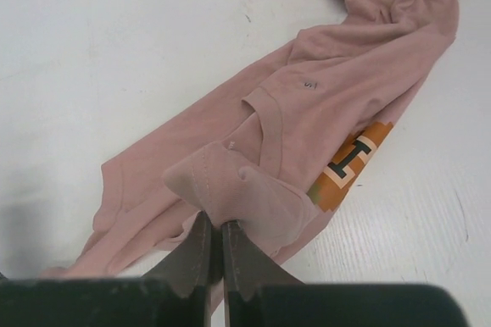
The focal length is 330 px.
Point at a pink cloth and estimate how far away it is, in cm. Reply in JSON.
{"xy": [267, 154], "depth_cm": 33.1}
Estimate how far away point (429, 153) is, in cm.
33.2
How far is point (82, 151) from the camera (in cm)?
42.2
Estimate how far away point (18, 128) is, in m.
0.453
